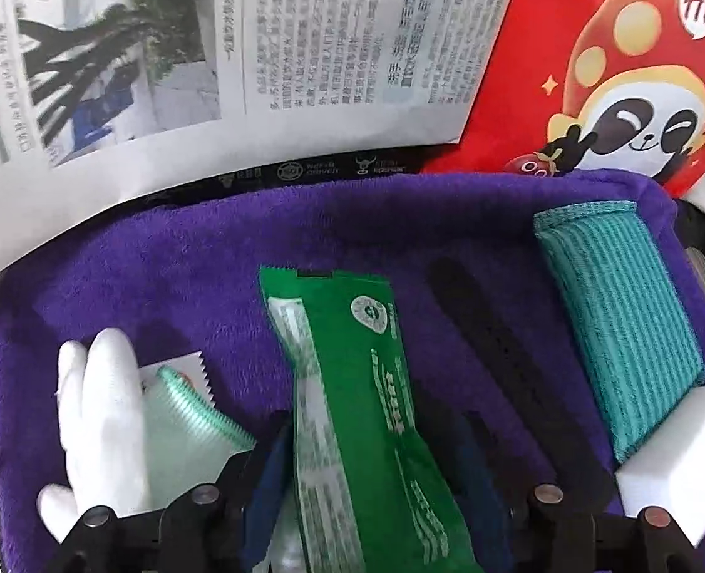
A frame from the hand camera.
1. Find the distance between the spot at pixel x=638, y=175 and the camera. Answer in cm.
roughly 17.2 cm
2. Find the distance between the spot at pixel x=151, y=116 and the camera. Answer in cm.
roughly 9.8 cm
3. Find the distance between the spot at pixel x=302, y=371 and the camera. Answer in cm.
roughly 11.3 cm
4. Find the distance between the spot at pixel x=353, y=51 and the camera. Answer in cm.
roughly 10.5 cm
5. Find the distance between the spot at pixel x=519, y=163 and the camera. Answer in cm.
roughly 16.6 cm
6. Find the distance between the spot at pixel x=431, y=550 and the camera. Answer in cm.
roughly 9.1 cm
